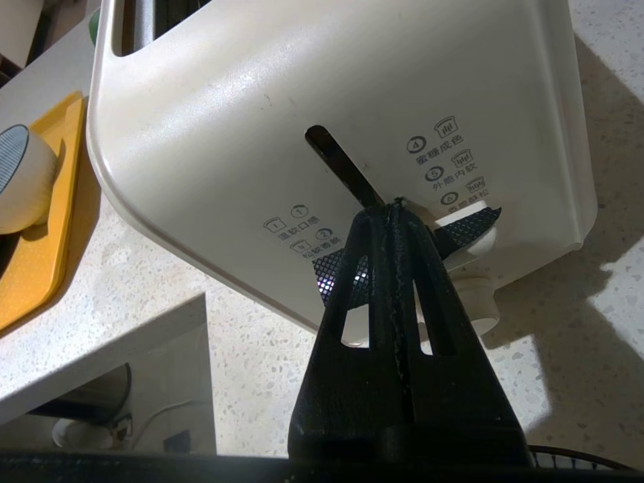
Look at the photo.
Work out which of the lever at x=472, y=227 and the point at x=641, y=288 is closer to the camera. I'd say the lever at x=472, y=227.
How far into the scene is the point at x=276, y=224, counting from the camera? Roughly is fine. Around 119 mm.
I'm trying to tell which is farther from the camera, the point at x=66, y=103 or the point at x=256, y=100. The point at x=66, y=103 is farther.
Tell me the distance from the viewpoint to the point at x=221, y=262. Roughly is fine. I'd say 128 mm.
